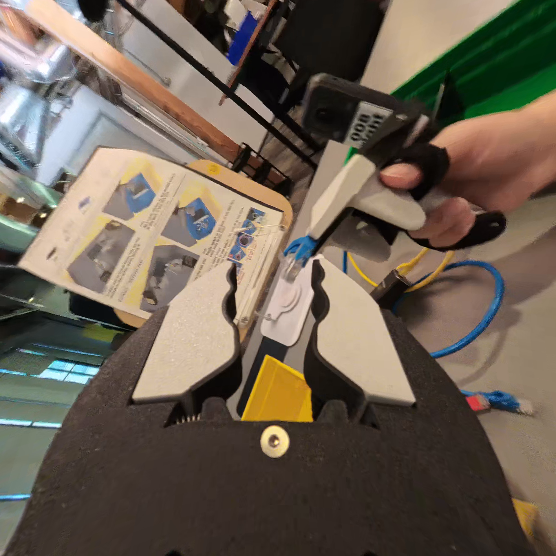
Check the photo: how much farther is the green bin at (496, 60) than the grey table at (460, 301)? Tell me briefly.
The green bin at (496, 60) sits 4.5 cm further back.
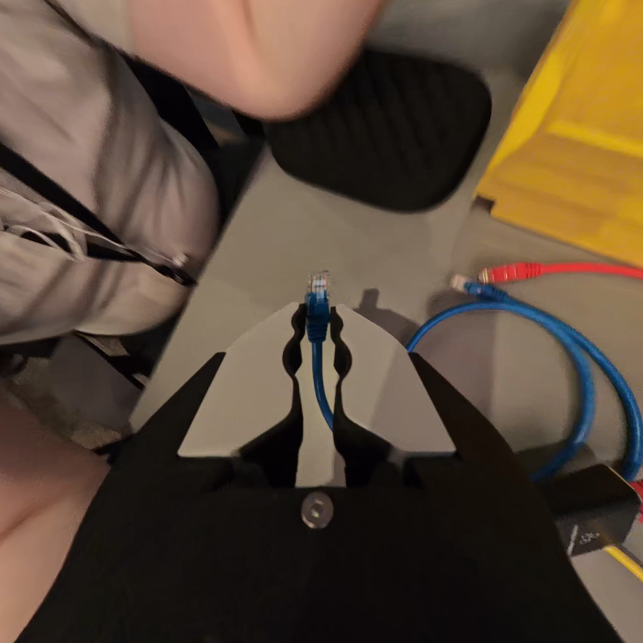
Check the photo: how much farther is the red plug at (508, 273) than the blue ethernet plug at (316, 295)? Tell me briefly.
The red plug at (508, 273) sits 7.0 cm further back.
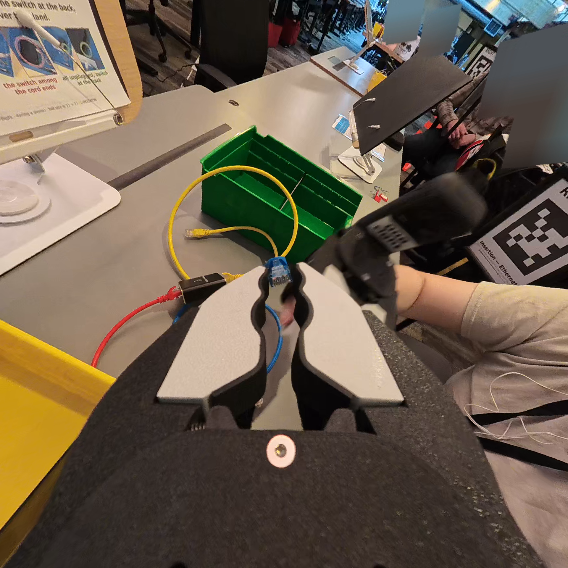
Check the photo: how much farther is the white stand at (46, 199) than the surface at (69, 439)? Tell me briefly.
The white stand at (46, 199) sits 10.7 cm further back.
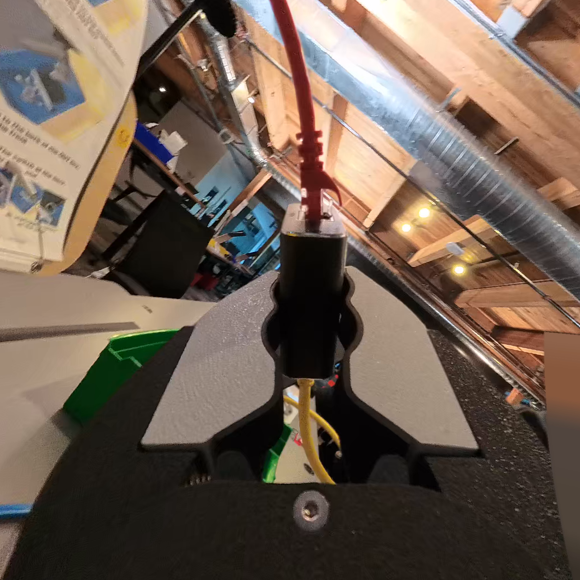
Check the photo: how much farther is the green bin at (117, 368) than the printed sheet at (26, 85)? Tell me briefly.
The green bin at (117, 368) sits 11.1 cm further back.
